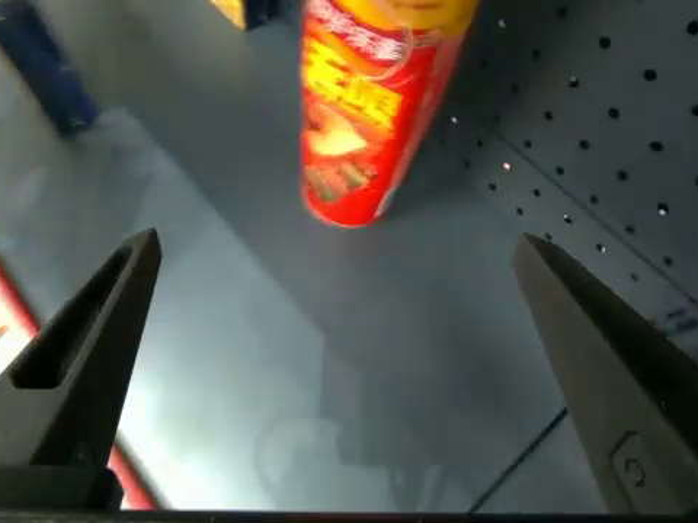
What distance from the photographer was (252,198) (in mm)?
346

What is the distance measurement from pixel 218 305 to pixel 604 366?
26.0cm

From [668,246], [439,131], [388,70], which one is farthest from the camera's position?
[439,131]

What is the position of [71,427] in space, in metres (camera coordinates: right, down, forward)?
(-0.045, 0.027, 0.072)

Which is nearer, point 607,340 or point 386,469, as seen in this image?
point 607,340

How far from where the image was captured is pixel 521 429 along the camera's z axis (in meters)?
0.31

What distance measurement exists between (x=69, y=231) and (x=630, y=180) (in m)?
0.34

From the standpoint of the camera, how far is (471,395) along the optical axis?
12.36 inches

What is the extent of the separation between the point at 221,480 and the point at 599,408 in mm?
243

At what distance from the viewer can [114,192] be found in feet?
1.07

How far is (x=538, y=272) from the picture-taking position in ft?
0.38

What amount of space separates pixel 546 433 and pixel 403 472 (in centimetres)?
9.5

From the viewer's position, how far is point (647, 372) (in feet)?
0.28

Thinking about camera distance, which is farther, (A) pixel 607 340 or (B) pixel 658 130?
(B) pixel 658 130

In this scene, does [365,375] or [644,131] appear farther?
[365,375]

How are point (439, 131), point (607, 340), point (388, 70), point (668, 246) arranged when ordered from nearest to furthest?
point (607, 340)
point (388, 70)
point (668, 246)
point (439, 131)

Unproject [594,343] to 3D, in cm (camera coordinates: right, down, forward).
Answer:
(4.6, 1.5, 9.4)

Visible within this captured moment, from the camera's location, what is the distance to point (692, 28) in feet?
0.66

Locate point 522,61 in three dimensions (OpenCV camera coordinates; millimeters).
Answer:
(92, -107, 262)

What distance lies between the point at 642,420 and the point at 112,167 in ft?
1.14

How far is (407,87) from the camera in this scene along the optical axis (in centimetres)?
21.2

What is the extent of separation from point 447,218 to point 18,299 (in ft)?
0.99

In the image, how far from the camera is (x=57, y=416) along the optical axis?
0.223ft
